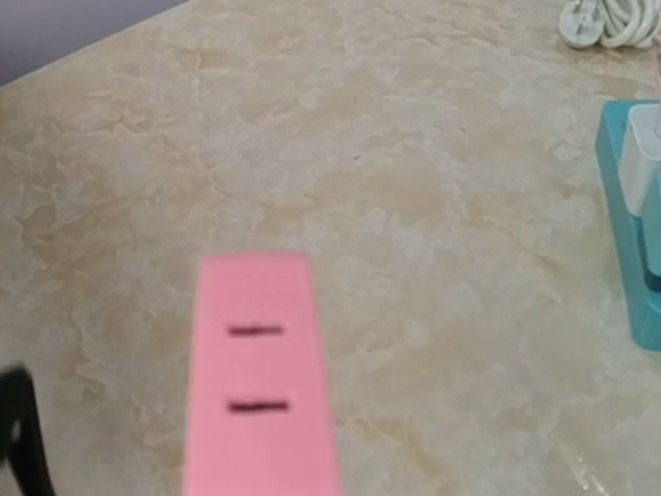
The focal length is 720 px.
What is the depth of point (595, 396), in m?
0.314
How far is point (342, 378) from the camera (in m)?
0.348
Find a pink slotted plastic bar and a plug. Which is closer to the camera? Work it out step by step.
Pink slotted plastic bar: at (260, 433), depth ≈ 7.6 cm
Plug: at (579, 24), depth ≈ 48.5 cm
Comparison: 7.6 < 48.5
Closer: pink slotted plastic bar
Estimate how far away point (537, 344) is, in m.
0.341
